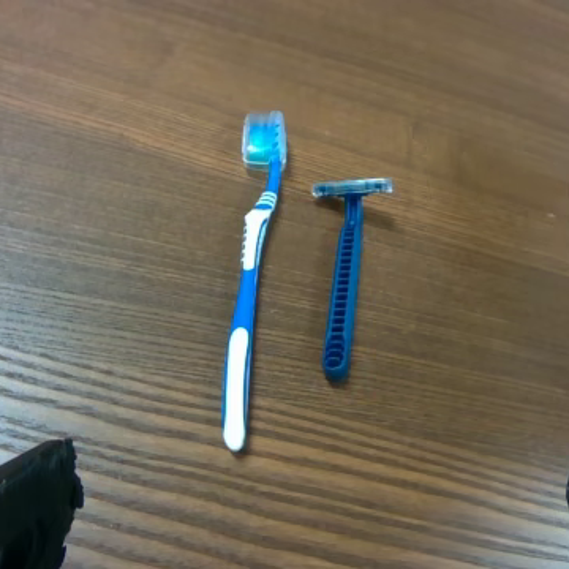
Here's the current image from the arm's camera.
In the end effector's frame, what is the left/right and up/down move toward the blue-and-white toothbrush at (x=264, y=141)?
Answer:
left by 34 millimeters; up by 20 millimeters
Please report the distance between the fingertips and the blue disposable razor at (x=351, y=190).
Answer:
approx. 201 millimeters
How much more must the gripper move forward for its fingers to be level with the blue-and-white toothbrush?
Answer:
approx. 217 millimeters
